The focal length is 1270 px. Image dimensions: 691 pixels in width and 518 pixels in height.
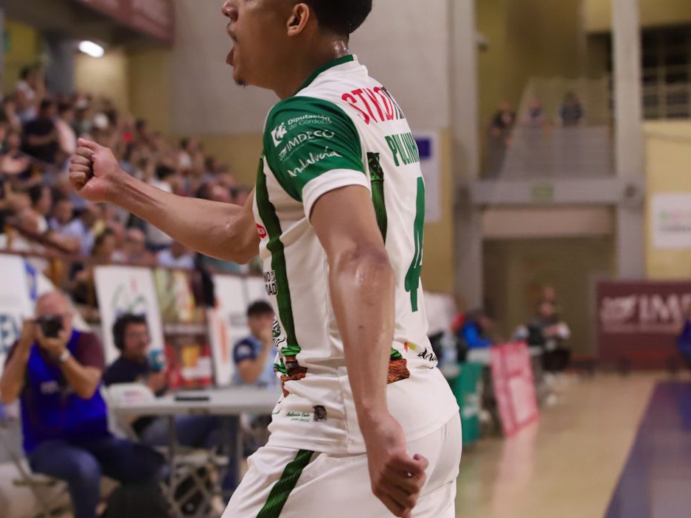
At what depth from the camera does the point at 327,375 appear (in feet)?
7.69

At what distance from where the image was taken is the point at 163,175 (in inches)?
703

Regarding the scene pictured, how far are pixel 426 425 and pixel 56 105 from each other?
15.7m

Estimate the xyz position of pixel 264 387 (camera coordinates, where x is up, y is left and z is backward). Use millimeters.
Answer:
(-941, 592, -9247)

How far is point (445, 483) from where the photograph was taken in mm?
2497

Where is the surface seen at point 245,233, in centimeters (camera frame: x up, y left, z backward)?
(5, 22, -275)

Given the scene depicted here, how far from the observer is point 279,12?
247 cm

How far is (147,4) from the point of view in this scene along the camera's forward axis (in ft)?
84.2

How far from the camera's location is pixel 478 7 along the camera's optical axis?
3325cm

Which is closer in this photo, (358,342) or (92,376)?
(358,342)

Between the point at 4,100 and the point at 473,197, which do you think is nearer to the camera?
the point at 4,100

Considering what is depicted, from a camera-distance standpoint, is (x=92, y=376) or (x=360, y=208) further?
(x=92, y=376)

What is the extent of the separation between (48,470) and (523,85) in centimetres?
2786

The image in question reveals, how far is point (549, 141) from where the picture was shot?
28784mm

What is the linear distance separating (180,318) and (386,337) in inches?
467

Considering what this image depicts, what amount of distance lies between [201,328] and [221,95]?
13758 mm

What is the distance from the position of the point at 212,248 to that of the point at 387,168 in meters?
0.58

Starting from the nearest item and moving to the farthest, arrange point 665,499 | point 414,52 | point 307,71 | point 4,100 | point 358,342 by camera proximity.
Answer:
1. point 358,342
2. point 307,71
3. point 665,499
4. point 4,100
5. point 414,52

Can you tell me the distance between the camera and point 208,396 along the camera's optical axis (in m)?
8.01

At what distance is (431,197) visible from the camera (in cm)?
2763

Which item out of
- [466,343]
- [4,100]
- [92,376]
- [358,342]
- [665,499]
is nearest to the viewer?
[358,342]

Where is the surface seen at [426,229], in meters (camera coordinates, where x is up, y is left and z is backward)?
(0.62, -1.70, -26.79)

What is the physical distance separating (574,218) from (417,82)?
4875 mm
